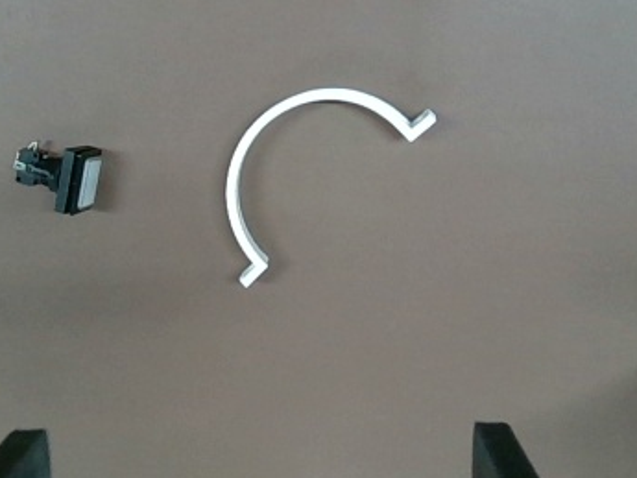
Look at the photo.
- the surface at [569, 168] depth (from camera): 570 millimetres
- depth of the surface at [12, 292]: 598 millimetres
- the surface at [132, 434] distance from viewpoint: 631 millimetres
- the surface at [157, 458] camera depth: 637 millimetres
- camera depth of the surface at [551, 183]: 573 millimetres
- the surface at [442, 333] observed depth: 606 millimetres
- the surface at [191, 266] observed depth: 592 millimetres
